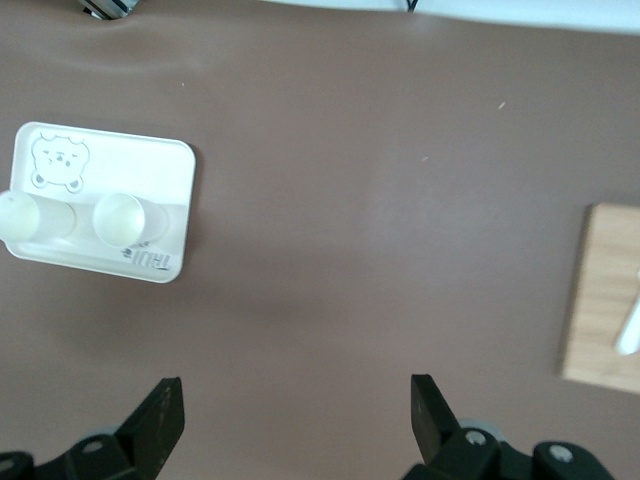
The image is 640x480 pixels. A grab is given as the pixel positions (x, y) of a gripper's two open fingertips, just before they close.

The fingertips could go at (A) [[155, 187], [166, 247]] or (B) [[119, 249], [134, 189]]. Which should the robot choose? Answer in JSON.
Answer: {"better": "B", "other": "slips"}

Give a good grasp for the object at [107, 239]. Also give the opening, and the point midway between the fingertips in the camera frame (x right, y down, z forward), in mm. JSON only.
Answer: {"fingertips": [[129, 251], [131, 188]], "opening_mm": 90, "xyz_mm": [-276, -31, 554]}

